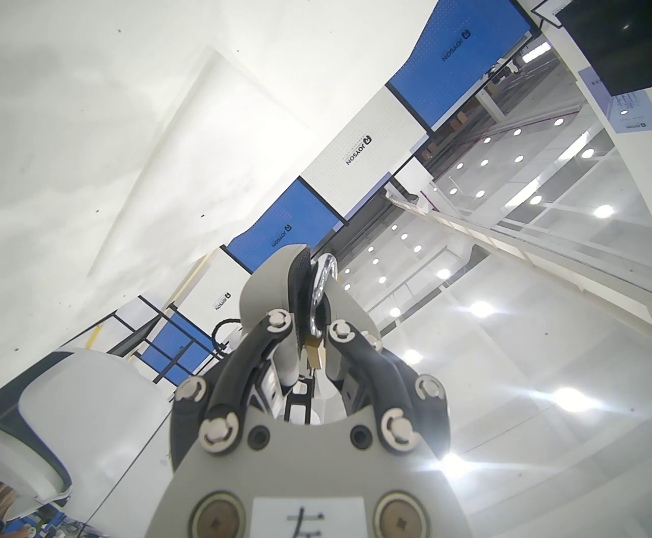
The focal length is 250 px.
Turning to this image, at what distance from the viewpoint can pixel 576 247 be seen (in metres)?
6.327

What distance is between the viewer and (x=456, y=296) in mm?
8631

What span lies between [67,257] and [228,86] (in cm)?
14.9

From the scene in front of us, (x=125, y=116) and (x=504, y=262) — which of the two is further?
(x=504, y=262)

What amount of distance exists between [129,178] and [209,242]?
30.9 centimetres

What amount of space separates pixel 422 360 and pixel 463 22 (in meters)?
8.435

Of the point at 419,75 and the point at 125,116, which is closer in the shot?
the point at 125,116

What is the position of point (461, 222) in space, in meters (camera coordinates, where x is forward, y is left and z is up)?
(8.841, -5.309, 1.714)

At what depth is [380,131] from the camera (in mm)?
2866

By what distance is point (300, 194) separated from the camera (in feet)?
10.884

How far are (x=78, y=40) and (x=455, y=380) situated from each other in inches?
352.13

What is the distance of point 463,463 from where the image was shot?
591.3 cm

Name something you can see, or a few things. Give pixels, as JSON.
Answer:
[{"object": "lock", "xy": [315, 355]}]

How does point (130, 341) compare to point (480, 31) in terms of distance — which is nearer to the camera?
point (130, 341)

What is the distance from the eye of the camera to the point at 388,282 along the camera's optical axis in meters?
10.245

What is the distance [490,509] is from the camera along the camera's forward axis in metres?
4.935

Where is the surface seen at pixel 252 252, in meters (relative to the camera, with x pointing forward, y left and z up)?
(3.763, 0.987, 0.256)

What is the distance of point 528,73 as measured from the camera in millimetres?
8963
